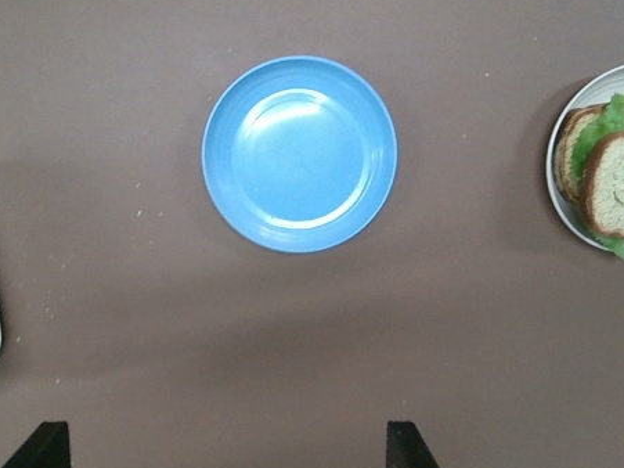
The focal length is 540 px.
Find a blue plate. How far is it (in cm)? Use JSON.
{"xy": [298, 150], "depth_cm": 56.3}
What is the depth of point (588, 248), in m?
0.588
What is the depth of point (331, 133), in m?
0.560
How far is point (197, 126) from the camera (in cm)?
56.4
